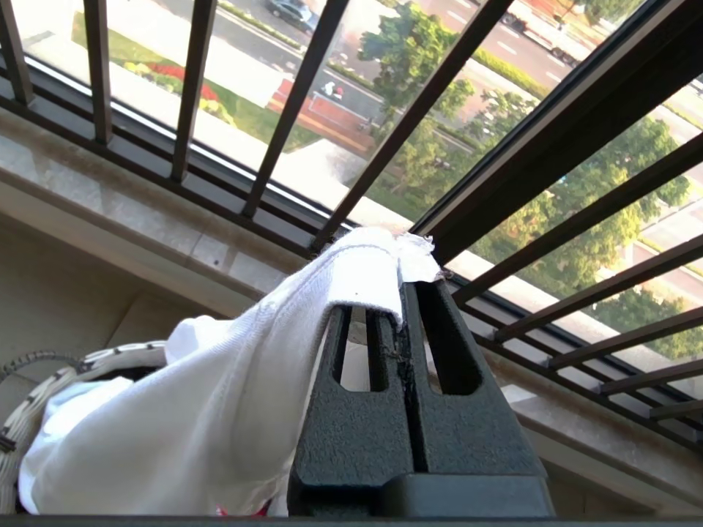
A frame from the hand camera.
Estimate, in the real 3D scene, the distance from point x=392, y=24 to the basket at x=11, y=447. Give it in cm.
58.1
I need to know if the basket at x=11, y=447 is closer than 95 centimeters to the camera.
Yep
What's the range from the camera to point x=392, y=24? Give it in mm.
426
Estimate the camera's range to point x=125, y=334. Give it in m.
0.756
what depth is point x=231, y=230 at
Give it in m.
0.669
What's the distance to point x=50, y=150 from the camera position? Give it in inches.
24.3
